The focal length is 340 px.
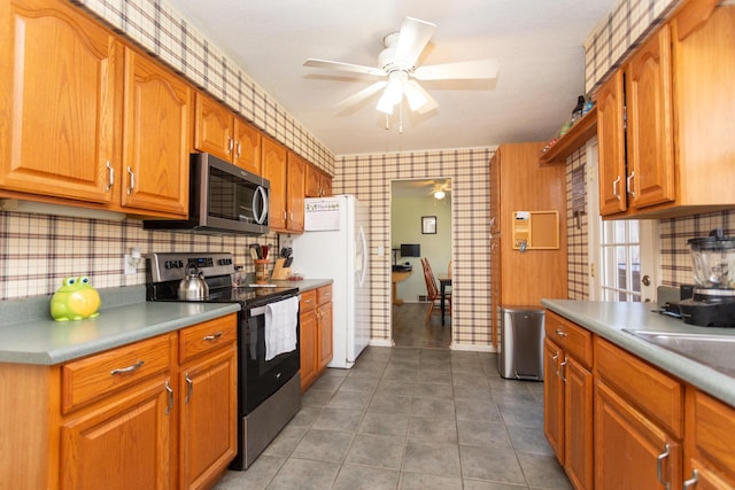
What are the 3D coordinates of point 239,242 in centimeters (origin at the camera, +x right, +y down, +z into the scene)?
(-106, -2, 283)

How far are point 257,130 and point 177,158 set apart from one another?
3.06ft

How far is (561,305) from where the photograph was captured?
170cm

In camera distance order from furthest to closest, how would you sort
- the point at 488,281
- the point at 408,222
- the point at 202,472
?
1. the point at 408,222
2. the point at 488,281
3. the point at 202,472

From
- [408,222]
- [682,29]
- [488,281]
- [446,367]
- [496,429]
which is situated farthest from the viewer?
[408,222]

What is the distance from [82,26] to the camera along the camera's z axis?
4.17 feet

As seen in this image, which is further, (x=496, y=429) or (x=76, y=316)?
(x=496, y=429)

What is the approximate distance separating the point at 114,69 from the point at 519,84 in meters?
2.44

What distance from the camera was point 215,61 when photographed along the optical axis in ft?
6.60

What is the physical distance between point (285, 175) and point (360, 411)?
2.00m

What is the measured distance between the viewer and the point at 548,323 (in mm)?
1868

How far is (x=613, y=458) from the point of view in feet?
3.86

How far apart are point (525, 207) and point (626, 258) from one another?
1.23 metres

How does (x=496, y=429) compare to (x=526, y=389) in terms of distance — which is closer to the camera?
(x=496, y=429)

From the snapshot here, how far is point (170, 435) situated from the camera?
1.34 metres

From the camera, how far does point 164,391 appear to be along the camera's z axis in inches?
51.6

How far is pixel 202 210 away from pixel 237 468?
4.46 feet

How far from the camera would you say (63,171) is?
3.94ft

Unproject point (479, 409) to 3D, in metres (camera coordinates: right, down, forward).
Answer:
(0.80, 1.18, 2.45)

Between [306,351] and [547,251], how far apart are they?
94.9 inches

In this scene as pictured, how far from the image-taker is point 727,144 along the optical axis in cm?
123

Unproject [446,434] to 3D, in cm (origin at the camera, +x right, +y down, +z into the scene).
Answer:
(49, 117, 212)
